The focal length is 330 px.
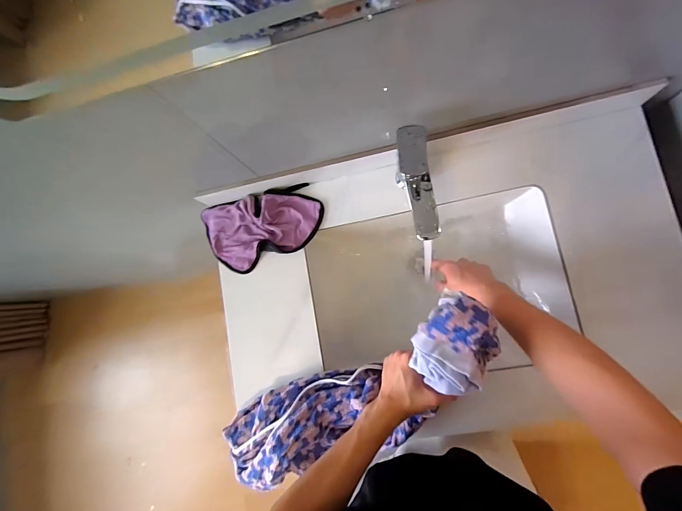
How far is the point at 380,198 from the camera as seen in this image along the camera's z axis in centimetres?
66.2

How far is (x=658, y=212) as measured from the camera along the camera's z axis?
0.56 meters

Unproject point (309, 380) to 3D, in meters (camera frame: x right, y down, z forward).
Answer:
(-0.054, 0.217, 0.574)

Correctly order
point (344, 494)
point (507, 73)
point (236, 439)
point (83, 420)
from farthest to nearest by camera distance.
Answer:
point (83, 420) > point (507, 73) > point (236, 439) > point (344, 494)

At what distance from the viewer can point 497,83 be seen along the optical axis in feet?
2.09

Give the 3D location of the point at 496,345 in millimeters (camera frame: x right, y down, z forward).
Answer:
(205, 119, 437)

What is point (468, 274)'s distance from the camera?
22.64 inches

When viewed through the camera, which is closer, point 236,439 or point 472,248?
point 236,439

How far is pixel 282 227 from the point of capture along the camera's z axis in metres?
0.64

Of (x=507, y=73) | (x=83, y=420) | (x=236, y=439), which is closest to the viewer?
(x=236, y=439)

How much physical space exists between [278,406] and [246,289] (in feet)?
0.72

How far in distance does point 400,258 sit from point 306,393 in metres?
0.32

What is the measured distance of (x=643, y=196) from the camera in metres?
0.57

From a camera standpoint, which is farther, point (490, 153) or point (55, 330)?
point (55, 330)

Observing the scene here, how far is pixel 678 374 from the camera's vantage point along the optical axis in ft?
1.81

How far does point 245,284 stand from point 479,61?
0.62 metres

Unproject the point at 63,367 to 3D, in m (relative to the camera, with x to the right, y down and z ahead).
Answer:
(-1.309, 0.530, 1.565)

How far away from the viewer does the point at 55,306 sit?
1676mm

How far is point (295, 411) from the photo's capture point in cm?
54.3

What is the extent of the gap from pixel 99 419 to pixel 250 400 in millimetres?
1561

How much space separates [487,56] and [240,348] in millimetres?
727

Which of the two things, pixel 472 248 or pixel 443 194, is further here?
pixel 472 248

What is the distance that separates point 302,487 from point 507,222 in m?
0.56
